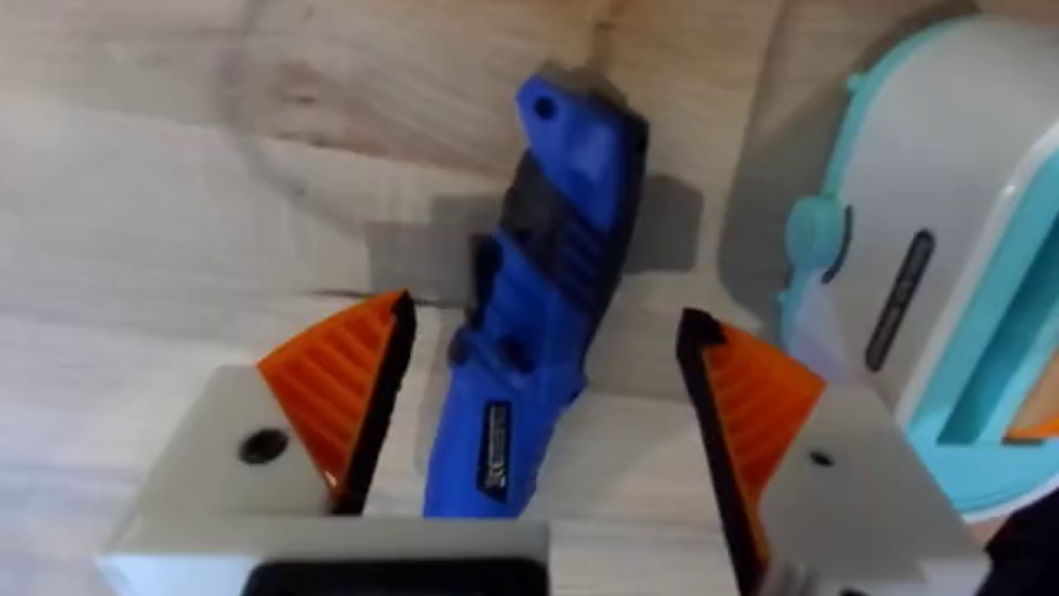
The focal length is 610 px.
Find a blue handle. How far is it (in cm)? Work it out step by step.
Location: (533, 331)
Endpoints: (476, 288), (599, 321)
Size in the image = sqrt((599 - 476)^2 + (321 - 288)^2) = 127 px
Real size: about 4.5 cm
Distance = focal length * real size / size in the image = 610 * 4.5 / 127 = 21.6 cm
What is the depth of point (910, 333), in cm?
15.8
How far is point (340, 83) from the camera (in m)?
0.21
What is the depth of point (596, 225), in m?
0.20
